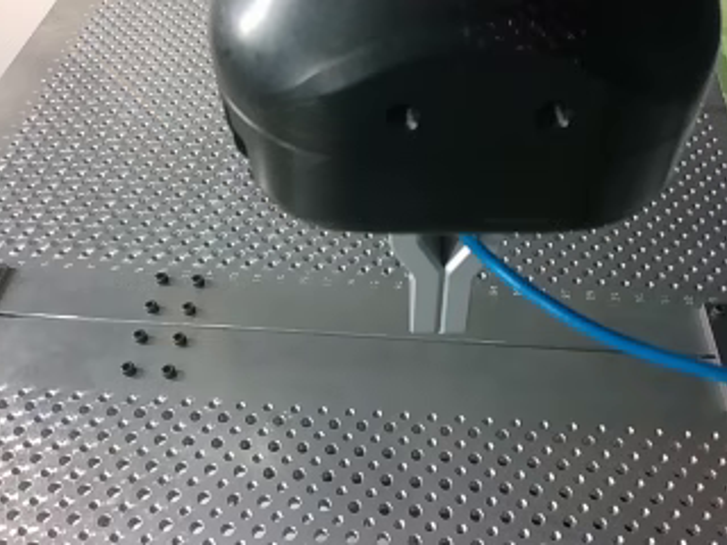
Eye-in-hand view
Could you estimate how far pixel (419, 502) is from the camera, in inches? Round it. Approx. 18 in
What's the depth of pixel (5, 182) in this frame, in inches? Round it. Approx. 26 in
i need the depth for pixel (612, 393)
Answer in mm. Approx. 504 mm
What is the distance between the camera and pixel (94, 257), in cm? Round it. Approx. 60 cm
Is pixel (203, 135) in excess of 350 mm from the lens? Yep
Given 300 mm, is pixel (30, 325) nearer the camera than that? Nope
